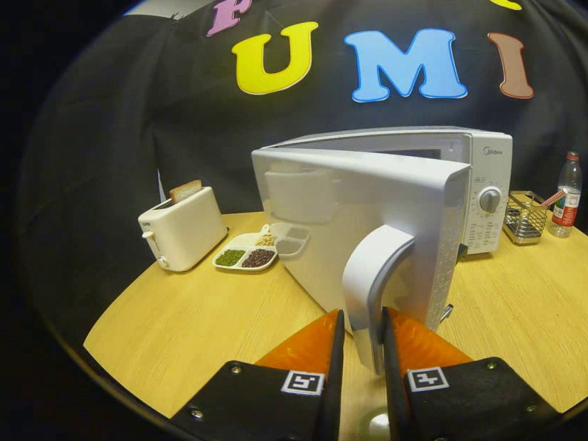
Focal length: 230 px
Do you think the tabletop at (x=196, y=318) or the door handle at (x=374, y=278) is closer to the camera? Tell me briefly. The door handle is closer to the camera.
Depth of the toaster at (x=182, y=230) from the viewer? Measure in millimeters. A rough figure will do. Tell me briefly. Maybe 511 mm.
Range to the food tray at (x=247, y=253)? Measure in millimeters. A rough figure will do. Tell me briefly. 544 mm or so.
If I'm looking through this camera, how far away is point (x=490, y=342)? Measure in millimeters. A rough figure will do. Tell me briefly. Depth: 167 mm.
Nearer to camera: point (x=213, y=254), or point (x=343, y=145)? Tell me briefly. Point (x=343, y=145) is closer to the camera.
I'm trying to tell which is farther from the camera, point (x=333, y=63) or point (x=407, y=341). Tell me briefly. Point (x=333, y=63) is the more distant one.
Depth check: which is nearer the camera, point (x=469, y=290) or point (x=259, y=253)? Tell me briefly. Point (x=469, y=290) is closer to the camera.
